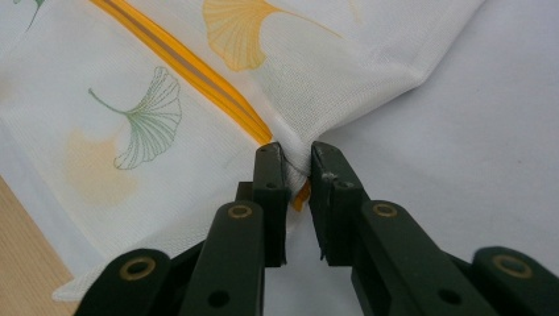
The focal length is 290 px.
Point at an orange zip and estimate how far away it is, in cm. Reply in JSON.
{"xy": [208, 82], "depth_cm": 15.0}
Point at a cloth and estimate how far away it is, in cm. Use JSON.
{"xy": [136, 153], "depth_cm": 15.6}
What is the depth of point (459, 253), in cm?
10.5
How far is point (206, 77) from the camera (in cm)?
15.2
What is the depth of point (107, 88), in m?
0.171
